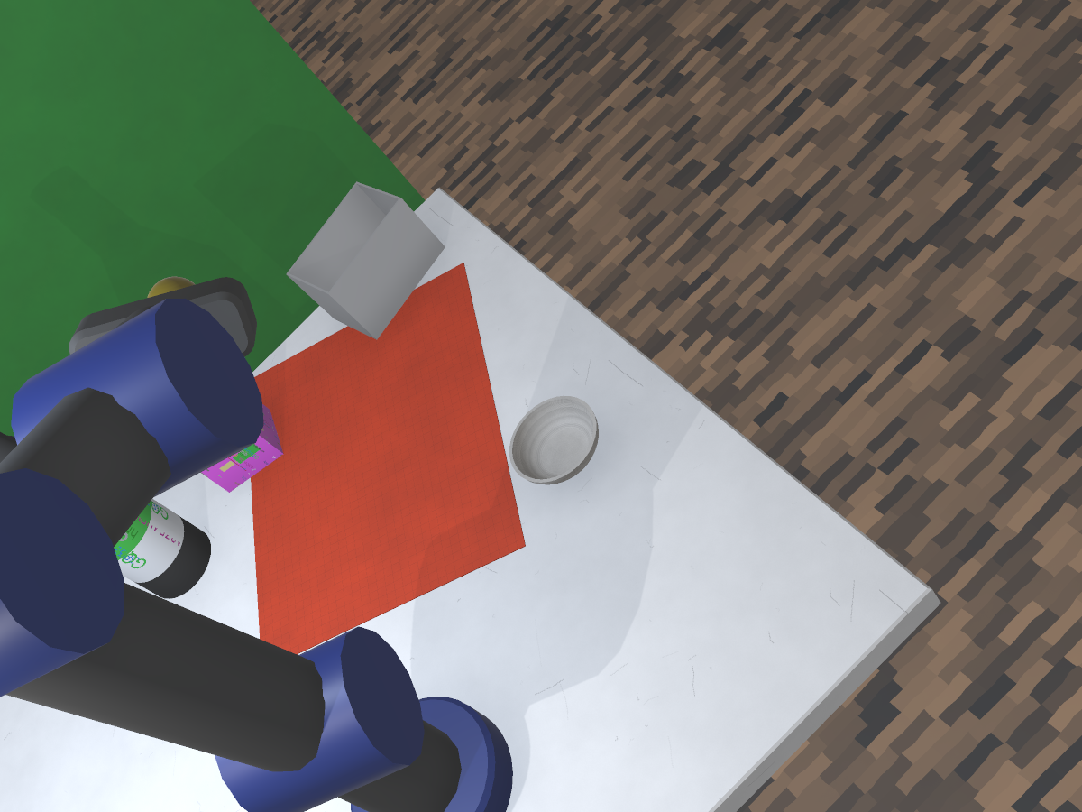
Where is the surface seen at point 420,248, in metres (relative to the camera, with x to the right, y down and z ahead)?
(-0.123, -0.160, 1.328)

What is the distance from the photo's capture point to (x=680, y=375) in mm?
1921

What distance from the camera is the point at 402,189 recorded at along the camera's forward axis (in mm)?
1798

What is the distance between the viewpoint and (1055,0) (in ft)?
6.361

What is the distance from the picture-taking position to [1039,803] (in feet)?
4.558

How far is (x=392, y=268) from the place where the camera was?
1311mm

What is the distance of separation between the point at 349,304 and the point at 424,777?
0.518 meters

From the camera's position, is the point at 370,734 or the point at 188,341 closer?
the point at 188,341

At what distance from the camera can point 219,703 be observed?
765 millimetres

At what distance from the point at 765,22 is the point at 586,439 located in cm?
133.9

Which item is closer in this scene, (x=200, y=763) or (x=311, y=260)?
(x=200, y=763)

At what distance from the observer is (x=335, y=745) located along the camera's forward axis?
33.35 inches

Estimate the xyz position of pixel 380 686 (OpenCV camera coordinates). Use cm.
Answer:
(-10.9, 19.1, 88.9)

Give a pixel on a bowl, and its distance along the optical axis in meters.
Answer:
(554, 440), 1.140 meters

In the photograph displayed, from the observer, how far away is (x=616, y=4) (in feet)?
8.026

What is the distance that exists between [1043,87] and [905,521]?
69.9cm

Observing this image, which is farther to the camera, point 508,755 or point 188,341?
point 508,755

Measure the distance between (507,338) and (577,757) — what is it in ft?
1.390
